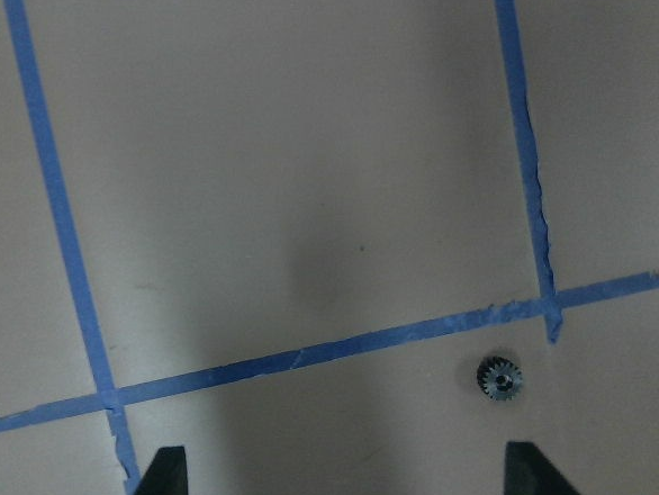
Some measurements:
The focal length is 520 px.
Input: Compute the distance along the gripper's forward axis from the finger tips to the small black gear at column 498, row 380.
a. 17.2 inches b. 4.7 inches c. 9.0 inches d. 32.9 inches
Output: b
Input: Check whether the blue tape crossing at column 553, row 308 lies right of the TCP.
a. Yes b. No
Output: a
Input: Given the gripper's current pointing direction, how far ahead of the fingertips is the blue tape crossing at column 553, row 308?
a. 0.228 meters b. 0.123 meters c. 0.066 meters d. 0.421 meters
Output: b
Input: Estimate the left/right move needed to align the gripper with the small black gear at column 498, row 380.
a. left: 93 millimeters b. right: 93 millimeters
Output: b
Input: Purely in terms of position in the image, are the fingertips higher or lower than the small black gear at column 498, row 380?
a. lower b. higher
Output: a
